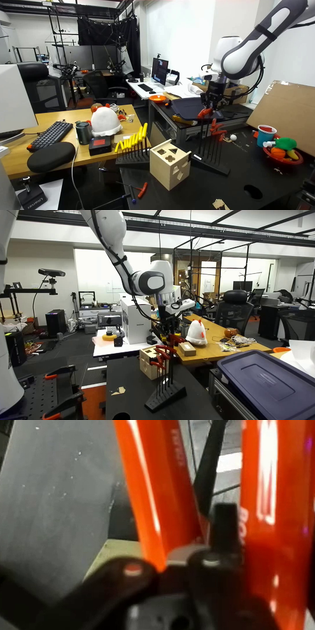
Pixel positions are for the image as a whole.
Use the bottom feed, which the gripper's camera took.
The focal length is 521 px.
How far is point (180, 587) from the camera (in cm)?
12.3
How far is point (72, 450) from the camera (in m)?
0.49
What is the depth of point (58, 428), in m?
0.48
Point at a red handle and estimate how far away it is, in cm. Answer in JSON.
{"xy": [281, 451], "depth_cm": 13.4}
